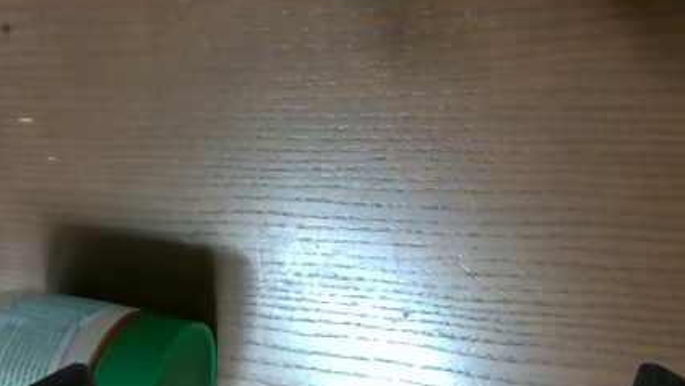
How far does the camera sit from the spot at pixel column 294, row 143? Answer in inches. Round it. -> The spot at pixel column 294, row 143 sits about 8in away.
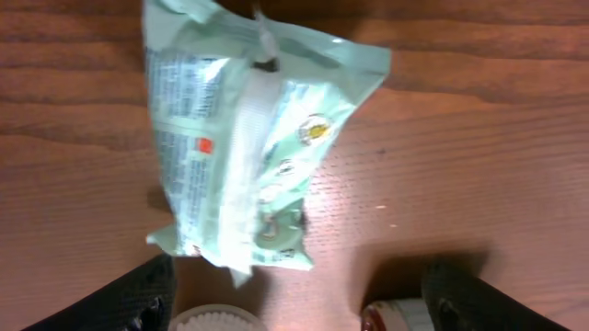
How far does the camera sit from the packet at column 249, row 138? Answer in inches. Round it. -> The packet at column 249, row 138 sits about 4in away.
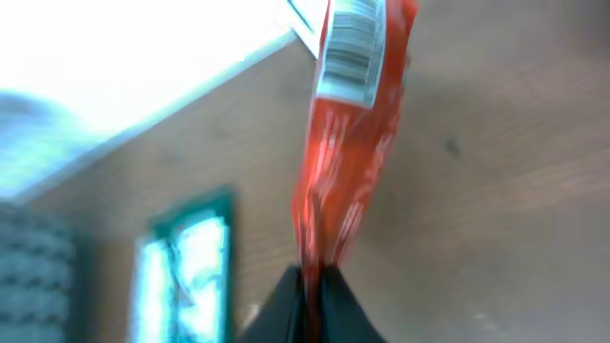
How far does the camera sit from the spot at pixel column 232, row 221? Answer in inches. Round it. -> The spot at pixel column 232, row 221 sits about 13in away.
